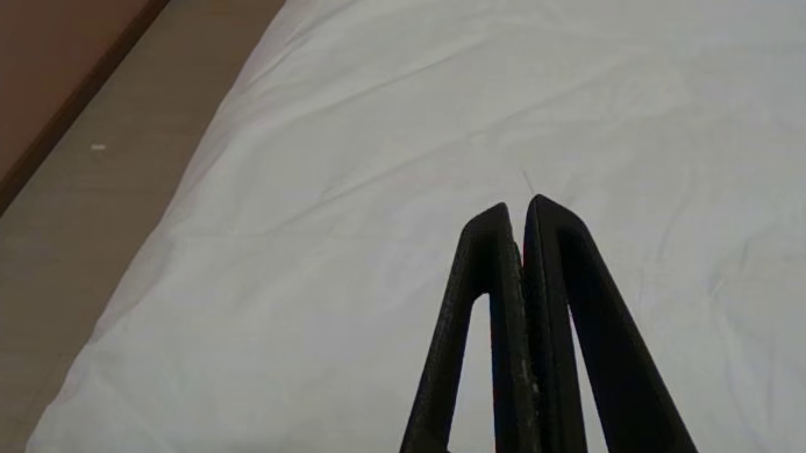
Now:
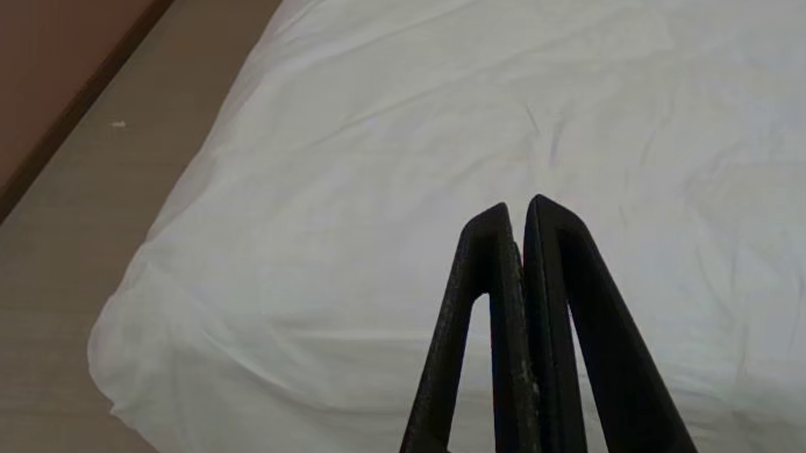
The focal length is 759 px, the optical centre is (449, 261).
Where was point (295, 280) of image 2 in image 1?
[258, 399]
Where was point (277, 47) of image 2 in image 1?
[250, 99]
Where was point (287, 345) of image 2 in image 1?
out of view
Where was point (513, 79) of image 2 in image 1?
[513, 144]
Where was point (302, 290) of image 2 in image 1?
[266, 412]
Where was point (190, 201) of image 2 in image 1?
[140, 294]
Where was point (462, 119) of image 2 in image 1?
[455, 193]
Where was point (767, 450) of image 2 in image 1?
out of view
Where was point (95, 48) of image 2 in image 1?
[75, 65]
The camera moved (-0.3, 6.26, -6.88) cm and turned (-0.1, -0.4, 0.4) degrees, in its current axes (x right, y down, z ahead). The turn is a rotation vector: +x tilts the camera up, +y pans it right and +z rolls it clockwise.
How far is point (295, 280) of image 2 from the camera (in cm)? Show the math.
Match in image 1: (258, 399)
Lens distortion: small
With the camera's turn undone = (258, 399) rotated by (0.1, 0.4, -0.4) degrees = (265, 399)
Shift in y = 399 - 280 = 119 px
Pixels from centre = 399 - 261 = 138 px
Depth = (focal length * move down - pixels from centre * move ahead) / shift = (759 * 6.26 - 138 * (-6.88)) / 119 = (4751.34 - (-949.44)) / 119 = 5700.78 / 119 = 47.9 cm
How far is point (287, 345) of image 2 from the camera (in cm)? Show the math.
Match in image 1: out of view, so can't triangulate
Depth by eye: about 47.4 cm
